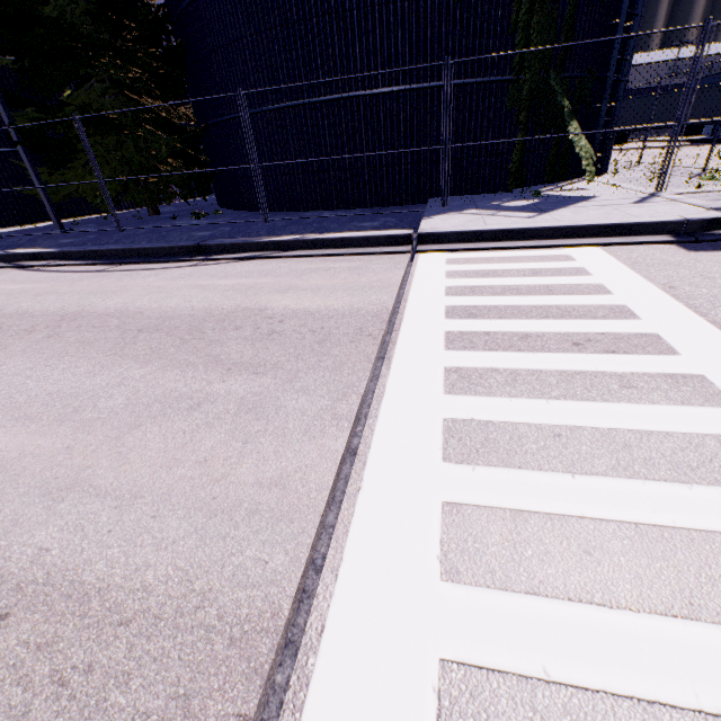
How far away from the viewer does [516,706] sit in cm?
121

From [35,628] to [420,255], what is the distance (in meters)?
6.19

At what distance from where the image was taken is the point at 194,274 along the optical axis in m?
6.57

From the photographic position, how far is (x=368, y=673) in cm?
132

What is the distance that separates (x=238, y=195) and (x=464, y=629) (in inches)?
597

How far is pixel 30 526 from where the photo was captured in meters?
2.02

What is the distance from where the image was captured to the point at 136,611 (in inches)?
62.0

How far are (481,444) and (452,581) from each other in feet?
2.94

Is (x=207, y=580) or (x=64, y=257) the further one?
(x=64, y=257)

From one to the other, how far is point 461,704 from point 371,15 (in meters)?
12.7

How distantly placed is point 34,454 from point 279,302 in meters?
2.99

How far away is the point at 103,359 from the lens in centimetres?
379

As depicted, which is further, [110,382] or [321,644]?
[110,382]

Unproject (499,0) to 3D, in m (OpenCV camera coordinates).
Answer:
(3.48, -9.00, 9.02)

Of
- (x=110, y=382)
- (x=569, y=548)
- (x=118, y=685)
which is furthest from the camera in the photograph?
(x=110, y=382)

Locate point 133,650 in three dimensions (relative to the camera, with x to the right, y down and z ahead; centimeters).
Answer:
(-91, 116, 145)

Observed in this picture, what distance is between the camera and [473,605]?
148cm

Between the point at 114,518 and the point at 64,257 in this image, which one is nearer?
the point at 114,518

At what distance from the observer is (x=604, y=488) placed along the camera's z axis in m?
1.91

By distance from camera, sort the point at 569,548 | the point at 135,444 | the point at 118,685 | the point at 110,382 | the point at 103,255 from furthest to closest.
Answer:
the point at 103,255 → the point at 110,382 → the point at 135,444 → the point at 569,548 → the point at 118,685

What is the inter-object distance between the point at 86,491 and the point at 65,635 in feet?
2.93

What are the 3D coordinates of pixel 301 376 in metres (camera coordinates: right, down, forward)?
(-0.52, 0.14, 3.15)

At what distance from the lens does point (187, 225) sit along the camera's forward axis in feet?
37.8
